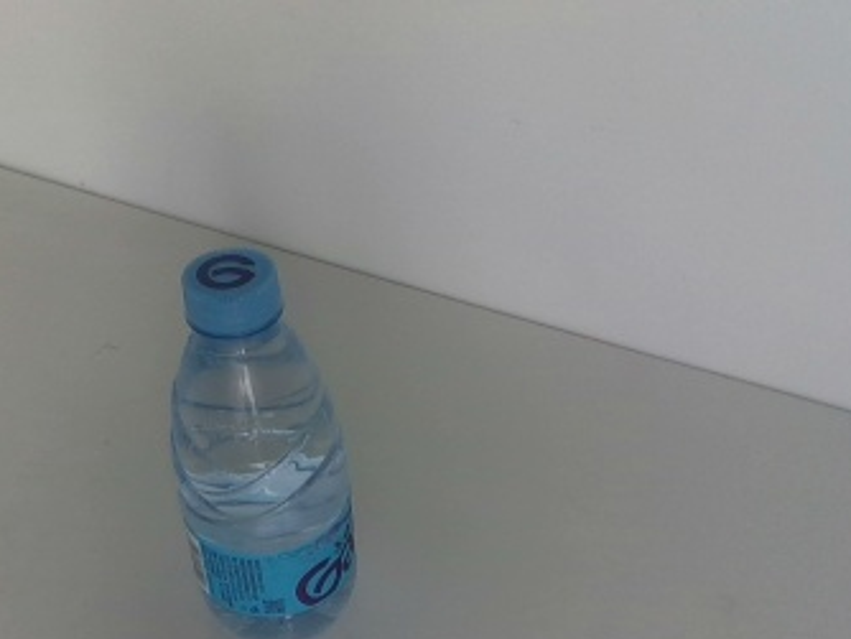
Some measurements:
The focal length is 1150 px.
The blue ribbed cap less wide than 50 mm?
yes

